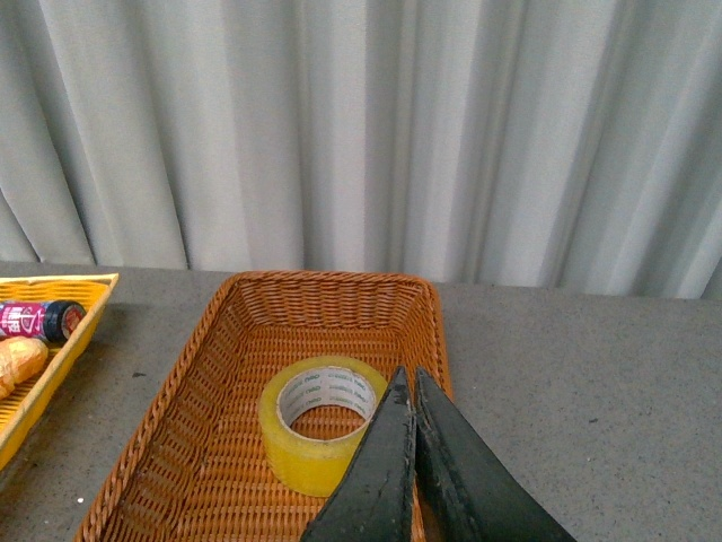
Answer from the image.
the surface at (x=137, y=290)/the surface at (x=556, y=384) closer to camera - the surface at (x=556, y=384)
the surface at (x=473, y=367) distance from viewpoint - 0.50 meters
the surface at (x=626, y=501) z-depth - 0.36 meters
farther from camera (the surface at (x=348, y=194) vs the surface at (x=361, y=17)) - the surface at (x=348, y=194)
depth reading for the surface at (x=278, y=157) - 0.56 meters
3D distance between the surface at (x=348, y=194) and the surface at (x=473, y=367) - 0.27 meters
